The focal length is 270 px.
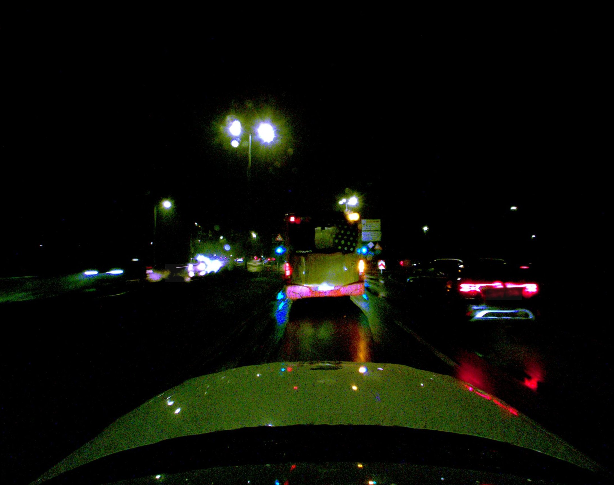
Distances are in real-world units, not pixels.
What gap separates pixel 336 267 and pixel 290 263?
1374 mm

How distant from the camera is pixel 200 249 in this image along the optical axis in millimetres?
8447

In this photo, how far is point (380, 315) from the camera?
7153 millimetres

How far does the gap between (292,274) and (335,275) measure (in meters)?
1.28

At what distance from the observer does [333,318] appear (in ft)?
26.5

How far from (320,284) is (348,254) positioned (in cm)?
125

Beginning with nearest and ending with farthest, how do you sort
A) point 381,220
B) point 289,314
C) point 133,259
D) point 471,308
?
point 471,308, point 289,314, point 381,220, point 133,259

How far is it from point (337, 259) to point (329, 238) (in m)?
0.65

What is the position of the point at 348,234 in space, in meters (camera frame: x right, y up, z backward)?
(1.25, 0.23, -8.28)

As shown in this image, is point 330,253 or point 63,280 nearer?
point 330,253

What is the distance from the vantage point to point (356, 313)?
7.63 meters

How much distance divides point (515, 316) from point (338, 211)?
16.5ft

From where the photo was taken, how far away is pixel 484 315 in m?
5.12

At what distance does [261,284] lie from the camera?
14.7m

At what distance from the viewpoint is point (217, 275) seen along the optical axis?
11469 millimetres

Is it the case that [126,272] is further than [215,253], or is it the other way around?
[126,272]

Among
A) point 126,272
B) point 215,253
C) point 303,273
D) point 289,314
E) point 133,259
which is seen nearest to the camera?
point 289,314

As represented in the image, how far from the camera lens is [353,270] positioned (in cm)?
819

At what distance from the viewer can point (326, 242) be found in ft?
27.1

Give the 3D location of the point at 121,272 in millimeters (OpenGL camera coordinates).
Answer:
(-11997, -1957, -18059)

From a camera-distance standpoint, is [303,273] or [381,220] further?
[381,220]

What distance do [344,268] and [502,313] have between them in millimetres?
4115

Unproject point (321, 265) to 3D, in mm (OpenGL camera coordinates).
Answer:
(444, -686, -8179)
